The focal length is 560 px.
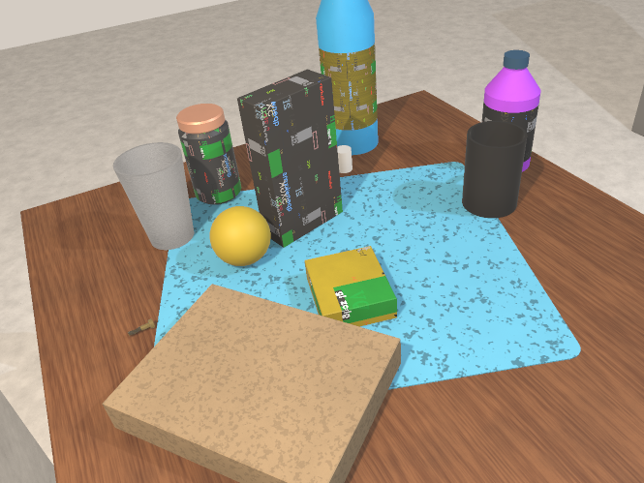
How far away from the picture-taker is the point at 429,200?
2.329ft

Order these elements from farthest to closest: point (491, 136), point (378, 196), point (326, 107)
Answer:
point (378, 196) → point (491, 136) → point (326, 107)

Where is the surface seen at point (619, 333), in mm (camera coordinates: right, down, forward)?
(276, 85, 516)

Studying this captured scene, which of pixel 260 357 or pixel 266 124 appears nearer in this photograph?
pixel 260 357

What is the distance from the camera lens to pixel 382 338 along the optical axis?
49.1 centimetres

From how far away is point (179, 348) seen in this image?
1.654ft

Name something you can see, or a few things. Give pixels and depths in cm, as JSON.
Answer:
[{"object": "jar", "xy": [209, 153], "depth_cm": 69.4}, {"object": "box", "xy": [259, 390], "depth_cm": 46.0}, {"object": "cup", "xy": [158, 192], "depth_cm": 62.1}, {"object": "mug", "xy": [493, 168], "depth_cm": 62.9}]

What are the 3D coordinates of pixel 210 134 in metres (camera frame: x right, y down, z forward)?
(-0.134, -0.129, 0.684)

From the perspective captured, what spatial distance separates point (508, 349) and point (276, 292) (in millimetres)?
241

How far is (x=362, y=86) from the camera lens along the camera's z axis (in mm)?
761

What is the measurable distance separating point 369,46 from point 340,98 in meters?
0.077

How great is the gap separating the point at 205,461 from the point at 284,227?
0.281 meters

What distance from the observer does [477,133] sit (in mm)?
666

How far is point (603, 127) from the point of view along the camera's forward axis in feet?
8.521

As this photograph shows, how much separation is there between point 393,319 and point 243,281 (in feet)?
0.569

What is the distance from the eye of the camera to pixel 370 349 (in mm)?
482

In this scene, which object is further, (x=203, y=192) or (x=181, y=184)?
(x=203, y=192)

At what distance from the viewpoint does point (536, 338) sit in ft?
1.703
